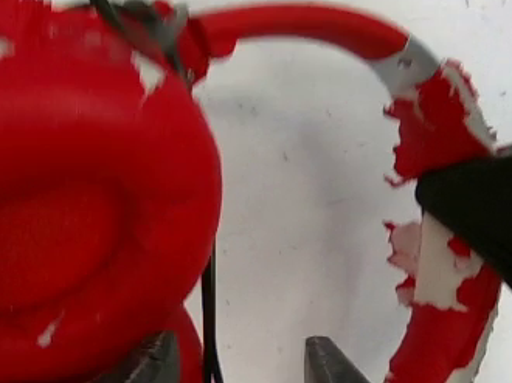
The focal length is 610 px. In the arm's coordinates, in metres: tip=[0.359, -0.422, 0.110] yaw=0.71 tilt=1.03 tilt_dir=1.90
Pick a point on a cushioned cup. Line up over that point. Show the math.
Cushioned cup: pixel (10, 213)
Where the gripper would land: (204, 343)
Error right in the image ~ -0.054 m
Error up in the image ~ 0.028 m
Image right, in the arm's axes = (cos(yaw), sin(yaw)) = (cos(0.71), sin(0.71)) = (0.758, 0.652)
Image up, in the arm's axes = (-sin(yaw), cos(yaw)) = (-0.652, 0.758)
Move = error right * image right + error up * image up = -0.054 * (0.758, 0.652) + 0.028 * (-0.652, 0.758) = (-0.059, -0.014) m
Goal = tip + move = (0.359, -0.422) + (-0.059, -0.014) = (0.300, -0.436) m
Distance to move = sqrt((-0.059)**2 + (-0.014)**2) = 0.061 m
Lined up already (within 0.02 m)? 0.061 >= 0.02, so no
